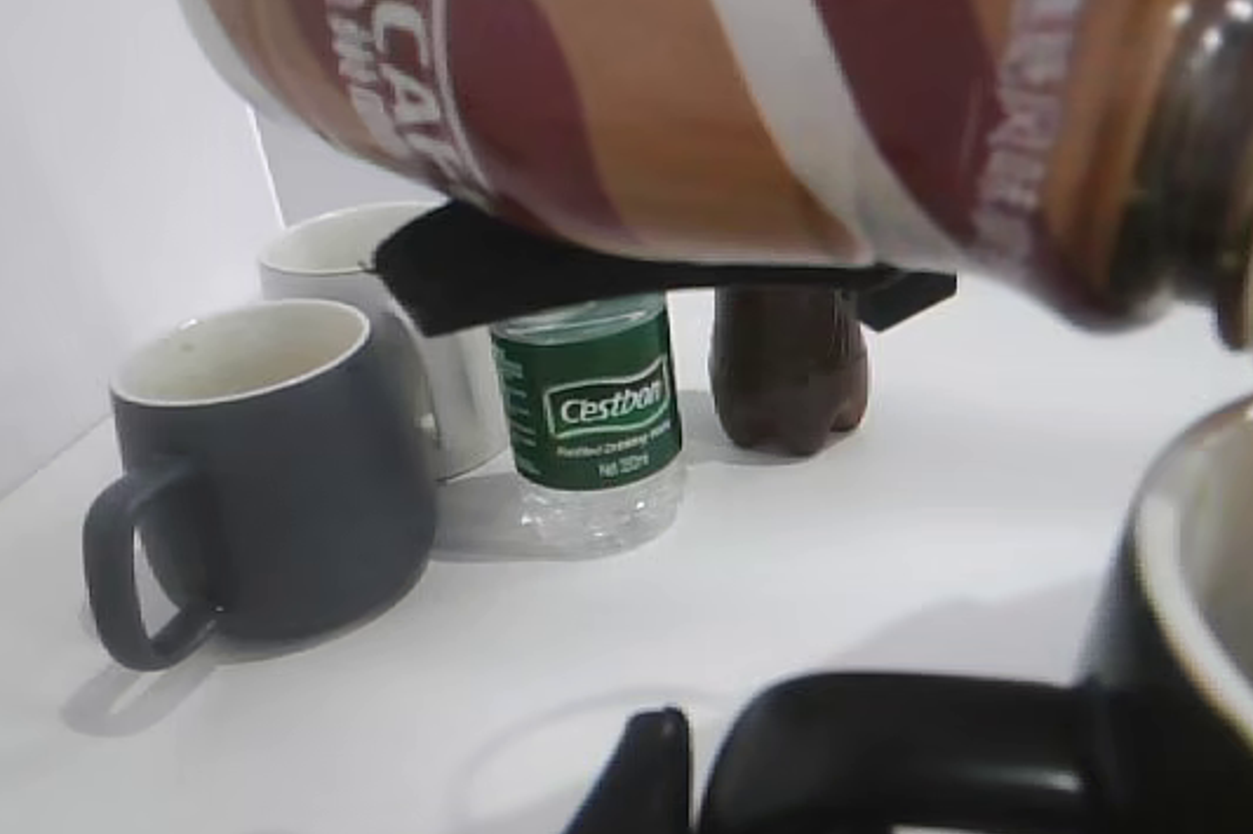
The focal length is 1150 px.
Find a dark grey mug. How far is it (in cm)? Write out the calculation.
Location: (276, 492)
Edge pixels: (90, 512), (426, 441)
Span in pixels = √((426 − 90)² + (512 − 441)²) = 343 px
Actual span ≈ 10.3 cm
Depth = focal length × actual span ÷ span in pixels = 1150 × 10.3 ÷ 343 = 34.5 cm
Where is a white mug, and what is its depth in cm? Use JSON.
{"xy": [323, 257], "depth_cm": 43.4}
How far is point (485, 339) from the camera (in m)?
0.416
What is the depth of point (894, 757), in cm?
8.4
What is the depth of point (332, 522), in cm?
34.8
